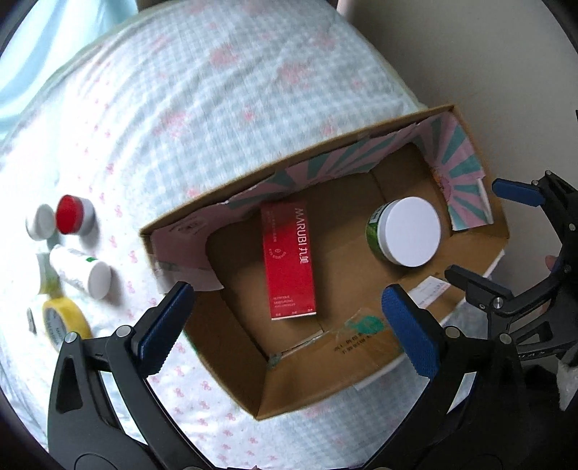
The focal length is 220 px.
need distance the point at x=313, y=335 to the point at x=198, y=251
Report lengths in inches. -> I'd say 5.9 inches.
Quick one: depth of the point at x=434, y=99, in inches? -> Close to 14.7 inches.
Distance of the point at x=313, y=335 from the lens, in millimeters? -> Roughly 223 millimeters from the viewpoint.
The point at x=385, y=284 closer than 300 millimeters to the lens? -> yes
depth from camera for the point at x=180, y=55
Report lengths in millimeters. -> The camera is 239 millimeters from the point at x=180, y=55.
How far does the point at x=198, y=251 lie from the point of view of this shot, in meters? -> Depth: 0.195 meters.
